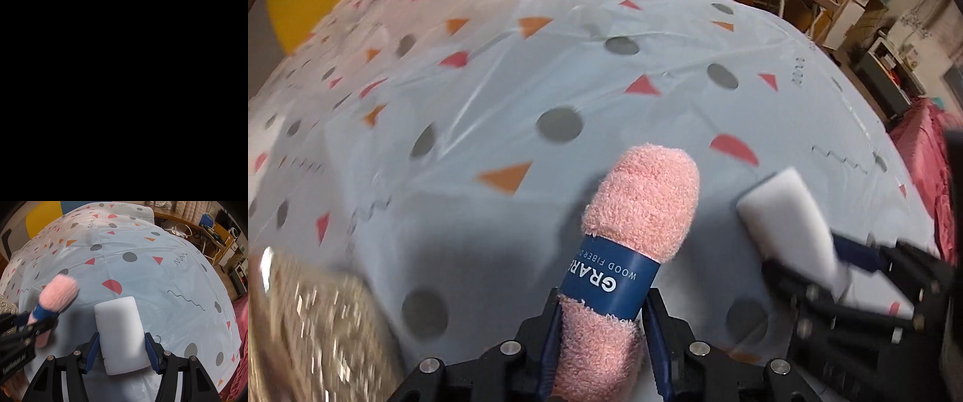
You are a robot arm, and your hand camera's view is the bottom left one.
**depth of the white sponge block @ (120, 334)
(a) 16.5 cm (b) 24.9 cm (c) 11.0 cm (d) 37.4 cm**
c

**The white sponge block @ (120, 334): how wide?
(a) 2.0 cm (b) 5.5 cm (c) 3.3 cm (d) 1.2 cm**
b

